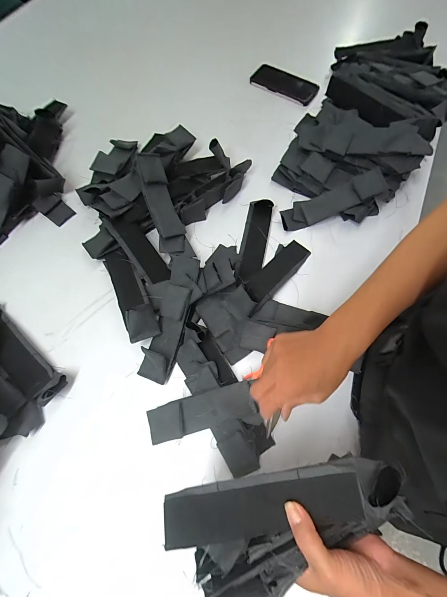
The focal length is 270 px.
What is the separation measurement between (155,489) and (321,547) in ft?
0.909

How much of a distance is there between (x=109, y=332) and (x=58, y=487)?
22.6 cm

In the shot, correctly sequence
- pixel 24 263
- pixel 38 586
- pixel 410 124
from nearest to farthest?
1. pixel 38 586
2. pixel 410 124
3. pixel 24 263

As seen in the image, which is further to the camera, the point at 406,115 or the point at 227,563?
the point at 406,115

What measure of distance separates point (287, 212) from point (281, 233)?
0.044 meters

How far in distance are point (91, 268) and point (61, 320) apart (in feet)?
0.346

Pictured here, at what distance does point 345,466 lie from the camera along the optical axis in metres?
0.264

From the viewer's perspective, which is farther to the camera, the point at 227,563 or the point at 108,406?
the point at 108,406

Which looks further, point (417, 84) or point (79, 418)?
point (417, 84)

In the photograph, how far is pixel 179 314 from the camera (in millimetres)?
416

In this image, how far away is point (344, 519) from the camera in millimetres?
247

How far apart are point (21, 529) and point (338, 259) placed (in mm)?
628

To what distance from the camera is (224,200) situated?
21.56 inches

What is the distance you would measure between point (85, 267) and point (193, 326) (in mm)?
255

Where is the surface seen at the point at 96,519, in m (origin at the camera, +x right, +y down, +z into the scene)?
(-0.181, 0.314, 0.385)

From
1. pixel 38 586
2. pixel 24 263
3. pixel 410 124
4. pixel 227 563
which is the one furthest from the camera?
pixel 24 263

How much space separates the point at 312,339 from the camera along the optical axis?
0.943ft

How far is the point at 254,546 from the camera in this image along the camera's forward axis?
240 mm

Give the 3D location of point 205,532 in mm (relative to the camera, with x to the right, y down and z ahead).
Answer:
(-16, 211, 245)

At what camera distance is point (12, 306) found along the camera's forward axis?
1.563ft

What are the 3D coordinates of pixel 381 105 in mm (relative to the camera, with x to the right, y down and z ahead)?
(291, -354, 498)

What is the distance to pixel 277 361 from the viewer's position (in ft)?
0.897

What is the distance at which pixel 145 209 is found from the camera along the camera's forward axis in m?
0.499
